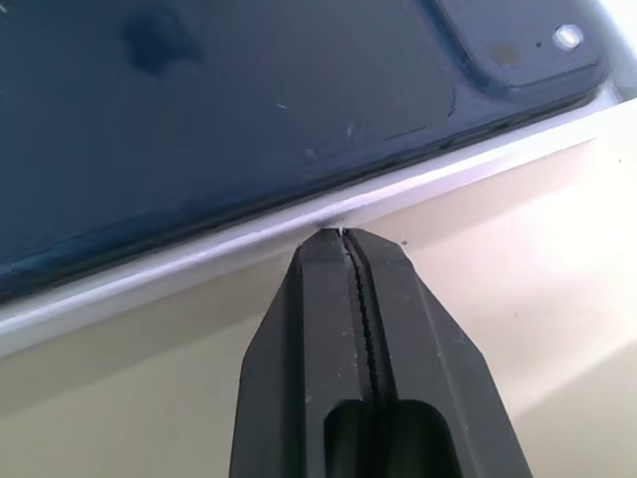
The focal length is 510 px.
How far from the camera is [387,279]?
7.5 centimetres

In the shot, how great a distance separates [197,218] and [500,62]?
0.073m

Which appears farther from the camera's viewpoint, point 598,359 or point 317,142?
point 598,359

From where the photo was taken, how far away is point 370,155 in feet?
0.314

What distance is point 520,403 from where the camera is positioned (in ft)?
0.392

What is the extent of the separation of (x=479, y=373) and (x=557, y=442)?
6.8 cm

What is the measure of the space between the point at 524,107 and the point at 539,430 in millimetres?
72

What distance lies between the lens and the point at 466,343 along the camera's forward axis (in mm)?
70

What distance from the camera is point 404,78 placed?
103 mm

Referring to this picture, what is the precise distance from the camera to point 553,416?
121 millimetres

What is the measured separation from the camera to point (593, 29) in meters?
0.121

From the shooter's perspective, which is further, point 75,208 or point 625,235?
point 625,235

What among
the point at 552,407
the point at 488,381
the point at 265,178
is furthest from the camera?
the point at 552,407

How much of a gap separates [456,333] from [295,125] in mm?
47

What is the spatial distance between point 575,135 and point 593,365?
0.057 m

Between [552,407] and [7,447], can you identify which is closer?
[7,447]

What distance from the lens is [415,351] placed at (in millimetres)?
64

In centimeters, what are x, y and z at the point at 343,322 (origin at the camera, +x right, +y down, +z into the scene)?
(0.3, 1.1, 6.7)

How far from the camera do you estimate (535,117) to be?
114mm

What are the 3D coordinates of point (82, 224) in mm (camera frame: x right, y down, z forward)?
(-37, -2, 78)

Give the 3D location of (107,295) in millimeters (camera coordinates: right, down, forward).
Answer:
(-35, 9, 83)

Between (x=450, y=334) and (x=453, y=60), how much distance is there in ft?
0.210

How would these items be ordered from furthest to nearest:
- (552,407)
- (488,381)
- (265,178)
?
(552,407)
(265,178)
(488,381)
